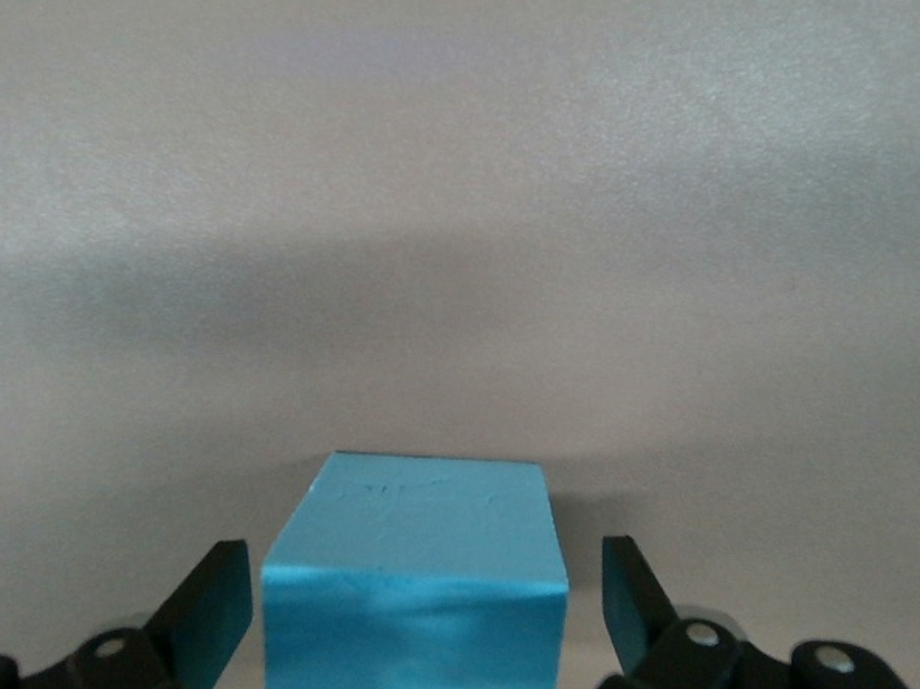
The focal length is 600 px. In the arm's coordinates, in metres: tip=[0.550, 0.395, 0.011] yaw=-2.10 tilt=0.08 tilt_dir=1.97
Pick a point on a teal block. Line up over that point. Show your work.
Teal block: pixel (417, 589)
Going straight down, the gripper lands at: (427, 545)
Offset right in the picture: about 0.003 m
Offset up in the picture: about 0.016 m (measured parallel to the ground, though from here the point appears below the landing spot)
Picture right, in the arm's axes = (cos(yaw), sin(yaw)) = (cos(-2.10), sin(-2.10)) = (-0.505, -0.863)
Picture up, in the arm's axes = (-sin(yaw), cos(yaw)) = (0.863, -0.505)
Move = offset right * picture right + offset up * picture up = 0.003 * (-0.505, -0.863) + 0.016 * (0.863, -0.505) = (0.012, -0.011) m
Goal = tip + move = (0.550, 0.395) + (0.012, -0.011) = (0.562, 0.384) m
Distance to move = sqrt(0.012^2 + (-0.011)^2) = 0.016 m
Lined up already (within 0.02 m)? 0.016 < 0.02, so yes
